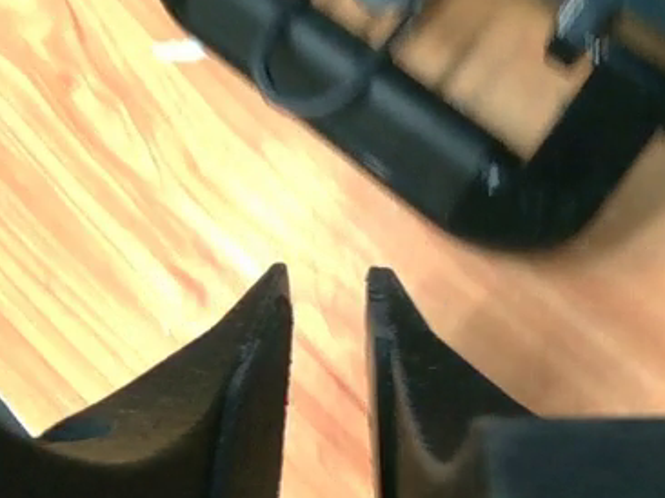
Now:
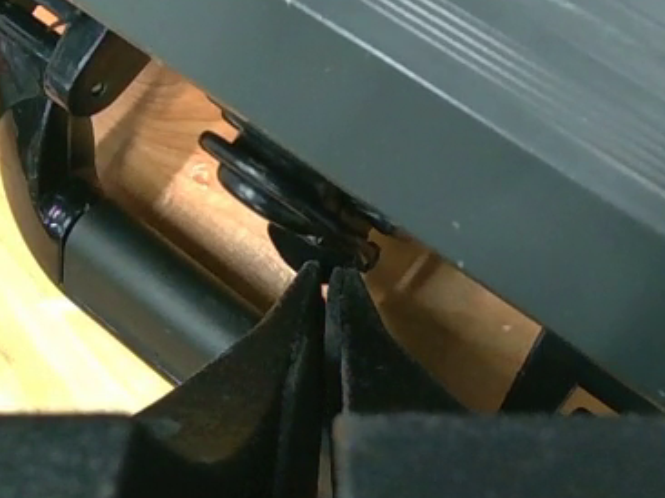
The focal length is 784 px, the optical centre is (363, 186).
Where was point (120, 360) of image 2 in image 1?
[219, 96]
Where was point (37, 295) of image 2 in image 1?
[150, 43]
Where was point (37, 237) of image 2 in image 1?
out of view
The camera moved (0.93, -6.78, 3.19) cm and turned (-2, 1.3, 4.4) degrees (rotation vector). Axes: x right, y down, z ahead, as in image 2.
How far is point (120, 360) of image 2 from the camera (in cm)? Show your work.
Match in image 1: (219, 96)
Lens distortion: small
With the camera's turn undone = (219, 96) rotated by (2, -1.3, -4.4) degrees = (192, 80)
Disparity in y = 80 - 360 = -280 px
Pixels from centre = 80 - 186 = -106 px
Depth = (focal length × move down - pixels from centre × move ahead) / disparity = (784 × (-6.78) - (-106) × 3.19) / (-280) = (-5315.52 - (-338.14)) / (-280) = -4977.38 / (-280) = 17.8 cm
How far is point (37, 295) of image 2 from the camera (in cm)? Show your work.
Match in image 1: (150, 43)
Lens distortion: small
With the camera's turn undone = (150, 43) rotated by (2, -1.3, -4.4) degrees = (118, 31)
Disparity in y = 31 - 295 = -264 px
Pixels from centre = 31 - 186 = -155 px
Depth = (focal length × move down - pixels from centre × move ahead) / disparity = (784 × (-6.78) - (-155) × 3.19) / (-264) = (-5315.52 - (-494.45)) / (-264) = -4821.07 / (-264) = 18.3 cm
